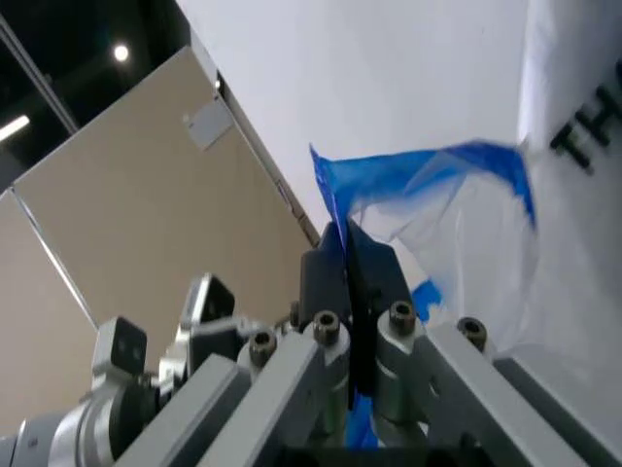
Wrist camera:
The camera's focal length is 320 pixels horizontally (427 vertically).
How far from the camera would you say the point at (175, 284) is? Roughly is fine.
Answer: It's 7ft away.
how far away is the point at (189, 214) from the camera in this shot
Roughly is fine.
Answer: Maybe 7ft.
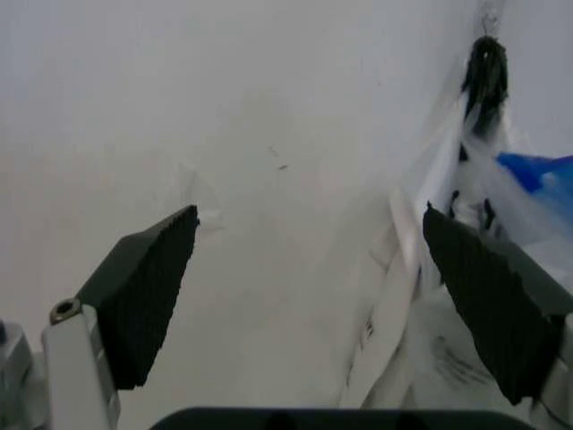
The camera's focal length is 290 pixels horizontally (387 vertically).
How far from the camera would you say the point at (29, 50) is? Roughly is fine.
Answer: It's 1ft away.
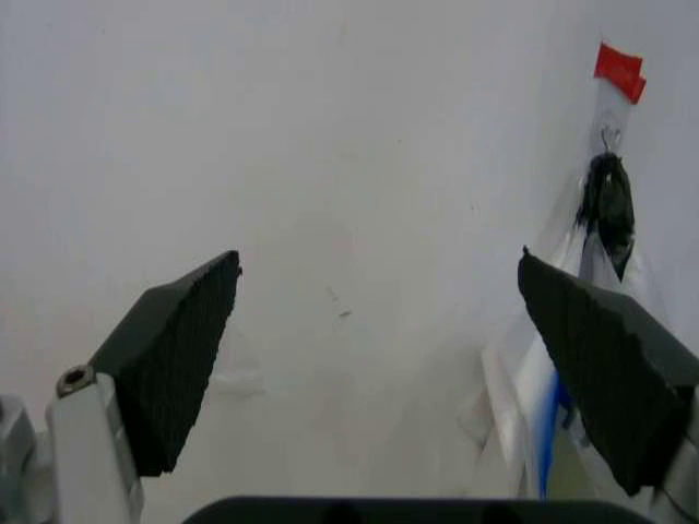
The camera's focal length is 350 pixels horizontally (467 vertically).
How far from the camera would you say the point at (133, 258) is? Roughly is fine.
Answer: It's 1ft away.
